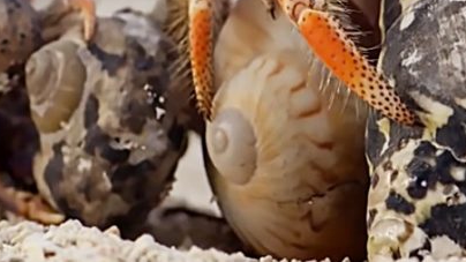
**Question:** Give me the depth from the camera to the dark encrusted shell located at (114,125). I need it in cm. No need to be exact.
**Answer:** 17 centimeters from the camera.

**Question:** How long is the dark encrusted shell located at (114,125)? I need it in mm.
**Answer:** It's about 23 millimeters long.

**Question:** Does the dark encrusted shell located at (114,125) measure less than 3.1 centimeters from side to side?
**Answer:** Yes.

